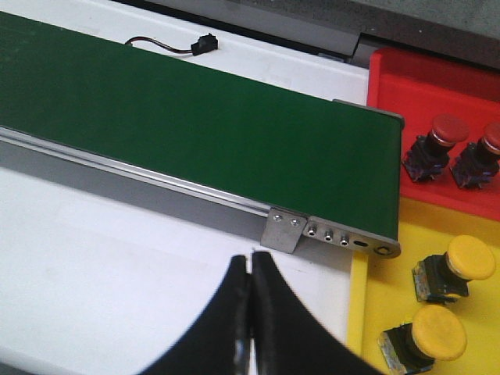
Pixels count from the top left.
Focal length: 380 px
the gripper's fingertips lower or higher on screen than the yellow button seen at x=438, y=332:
higher
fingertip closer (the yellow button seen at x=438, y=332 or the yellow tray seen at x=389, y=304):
yellow button
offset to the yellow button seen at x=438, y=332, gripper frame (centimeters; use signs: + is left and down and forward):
(-13.4, 12.9, 12.0)
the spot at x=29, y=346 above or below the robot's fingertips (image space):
below
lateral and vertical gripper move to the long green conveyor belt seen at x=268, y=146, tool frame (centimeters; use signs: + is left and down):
(-1.9, 2.9)
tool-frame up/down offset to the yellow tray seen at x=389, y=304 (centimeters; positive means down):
16.6
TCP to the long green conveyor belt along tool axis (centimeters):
25.9
